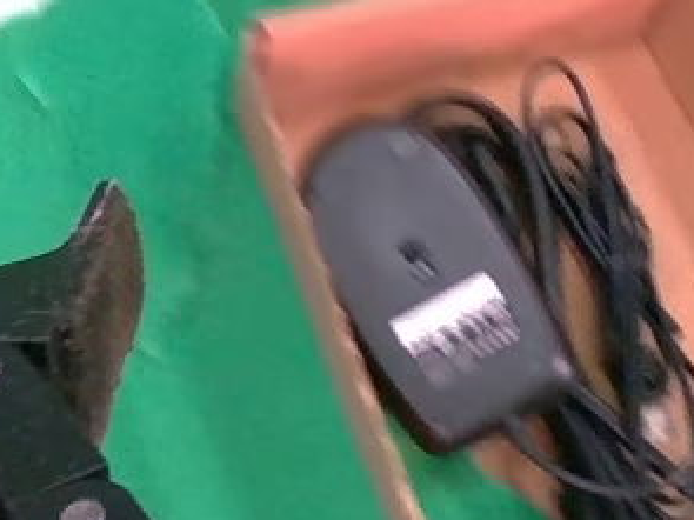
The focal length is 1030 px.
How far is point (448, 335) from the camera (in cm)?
31.8
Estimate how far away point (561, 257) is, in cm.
36.8
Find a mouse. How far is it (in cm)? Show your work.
Pixel: (436, 285)
Opposite edges: (353, 128), (502, 425)
Span in pixels = √((502 - 353)² + (425 - 128)²) = 332 px
Physical span ≈ 10.6 cm
Distance = focal length × physical span / span in pixels = 1030 × 10.6 / 332 = 32.9 cm
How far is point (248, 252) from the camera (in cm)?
34.5
